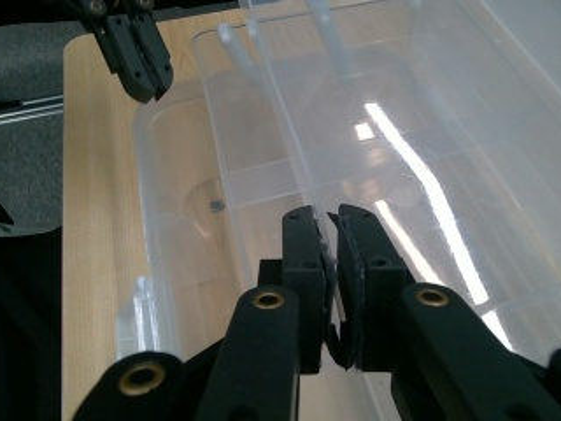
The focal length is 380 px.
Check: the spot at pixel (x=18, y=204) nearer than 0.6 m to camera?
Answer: No
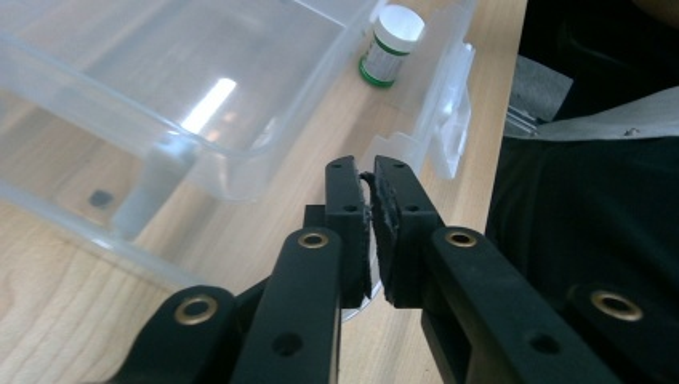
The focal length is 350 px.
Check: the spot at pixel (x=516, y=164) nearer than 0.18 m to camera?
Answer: No
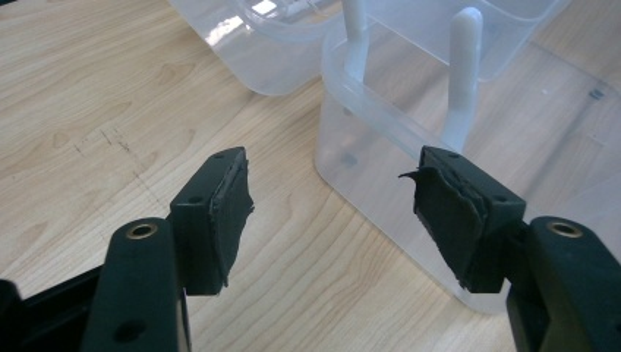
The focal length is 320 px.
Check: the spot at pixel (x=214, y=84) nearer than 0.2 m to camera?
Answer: No
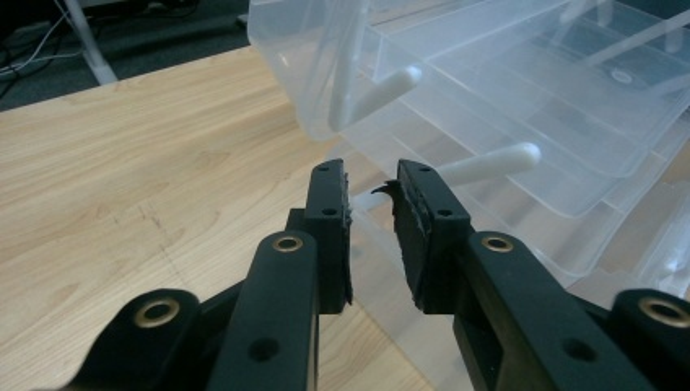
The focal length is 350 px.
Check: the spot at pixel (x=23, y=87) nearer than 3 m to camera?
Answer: Yes
